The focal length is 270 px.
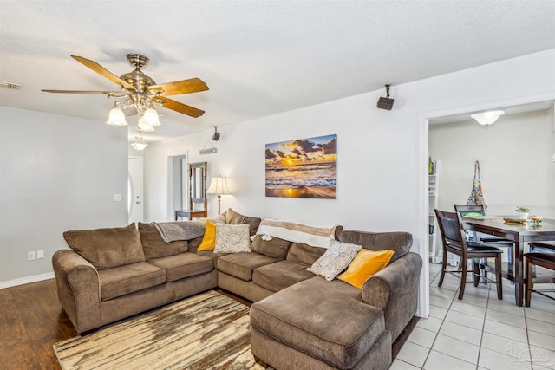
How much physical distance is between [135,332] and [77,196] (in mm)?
2879

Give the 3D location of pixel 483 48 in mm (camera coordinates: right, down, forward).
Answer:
(1638, -1083, 2139)

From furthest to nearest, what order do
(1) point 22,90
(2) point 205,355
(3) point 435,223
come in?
(3) point 435,223 > (1) point 22,90 > (2) point 205,355

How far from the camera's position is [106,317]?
249cm

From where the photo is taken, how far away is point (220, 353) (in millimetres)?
2146

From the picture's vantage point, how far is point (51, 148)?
4.05 meters

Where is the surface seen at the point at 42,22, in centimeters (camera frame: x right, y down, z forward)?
(-155, -107, 178)

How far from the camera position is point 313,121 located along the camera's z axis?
11.9ft

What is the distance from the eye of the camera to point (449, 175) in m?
4.71

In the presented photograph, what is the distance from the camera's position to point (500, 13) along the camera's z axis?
5.58ft

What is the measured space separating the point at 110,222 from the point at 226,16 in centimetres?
423

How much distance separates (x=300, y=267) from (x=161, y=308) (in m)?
1.57

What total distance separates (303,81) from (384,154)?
3.95 feet

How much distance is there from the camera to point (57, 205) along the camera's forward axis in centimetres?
409

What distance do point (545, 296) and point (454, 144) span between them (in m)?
2.51

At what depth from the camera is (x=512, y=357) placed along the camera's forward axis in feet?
6.85

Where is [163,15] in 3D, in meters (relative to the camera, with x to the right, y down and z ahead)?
(-0.72, -1.07, 1.69)

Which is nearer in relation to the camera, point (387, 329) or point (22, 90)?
point (387, 329)

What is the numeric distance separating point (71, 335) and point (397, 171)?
3512mm

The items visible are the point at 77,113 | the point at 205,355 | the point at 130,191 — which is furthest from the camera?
the point at 130,191

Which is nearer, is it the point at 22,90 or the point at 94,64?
the point at 94,64

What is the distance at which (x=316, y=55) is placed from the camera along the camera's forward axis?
7.34 feet

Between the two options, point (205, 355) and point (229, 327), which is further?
point (229, 327)
